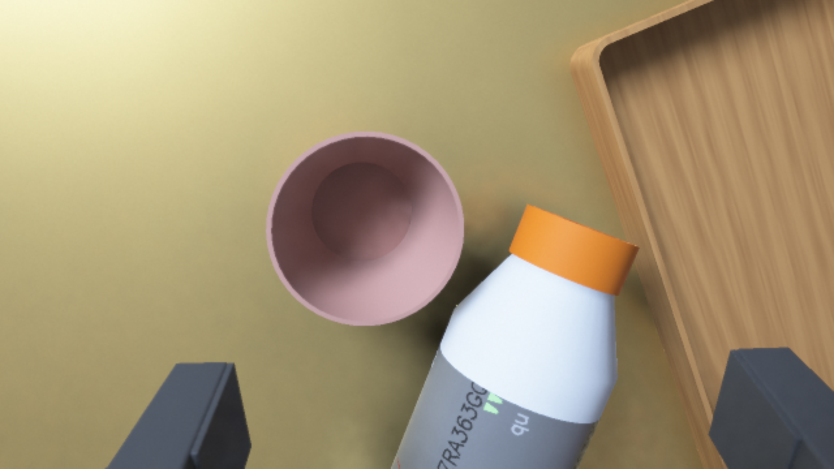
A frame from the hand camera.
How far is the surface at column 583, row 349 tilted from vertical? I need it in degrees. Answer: 64°
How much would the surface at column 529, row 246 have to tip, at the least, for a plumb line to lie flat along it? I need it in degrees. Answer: 25°
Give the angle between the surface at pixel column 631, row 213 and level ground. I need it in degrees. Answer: 90°
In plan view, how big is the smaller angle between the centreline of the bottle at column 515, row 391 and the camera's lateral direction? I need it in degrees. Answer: 69°
